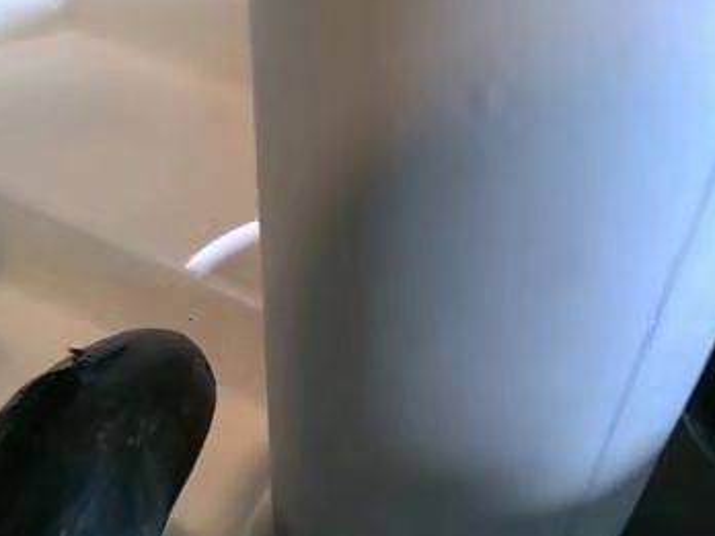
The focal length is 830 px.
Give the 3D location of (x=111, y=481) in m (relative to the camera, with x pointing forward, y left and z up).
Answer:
(0.073, 0.021, -0.019)

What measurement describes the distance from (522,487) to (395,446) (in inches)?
0.44

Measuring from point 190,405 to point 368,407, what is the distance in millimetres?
30

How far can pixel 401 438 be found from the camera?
0.067 metres

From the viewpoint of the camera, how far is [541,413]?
0.064 m

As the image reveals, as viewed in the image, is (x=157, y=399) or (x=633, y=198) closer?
(x=633, y=198)

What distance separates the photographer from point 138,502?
0.076 meters

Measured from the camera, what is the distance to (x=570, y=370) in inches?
2.43

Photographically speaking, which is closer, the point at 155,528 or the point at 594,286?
the point at 594,286

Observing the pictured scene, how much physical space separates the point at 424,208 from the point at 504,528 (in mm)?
32

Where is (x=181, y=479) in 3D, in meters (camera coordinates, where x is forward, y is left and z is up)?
(0.088, 0.018, -0.022)

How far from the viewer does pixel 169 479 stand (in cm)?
8.4

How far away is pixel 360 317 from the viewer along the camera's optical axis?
0.204ft

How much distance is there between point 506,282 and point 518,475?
1.9 centimetres

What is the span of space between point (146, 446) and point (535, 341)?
0.129 feet

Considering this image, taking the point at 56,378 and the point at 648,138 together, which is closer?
the point at 648,138

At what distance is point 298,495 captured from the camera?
82 mm

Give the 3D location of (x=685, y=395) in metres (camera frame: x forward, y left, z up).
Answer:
(0.071, -0.028, -0.011)

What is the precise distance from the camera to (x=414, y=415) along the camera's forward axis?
0.065 m

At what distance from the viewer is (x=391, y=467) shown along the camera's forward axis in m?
0.069
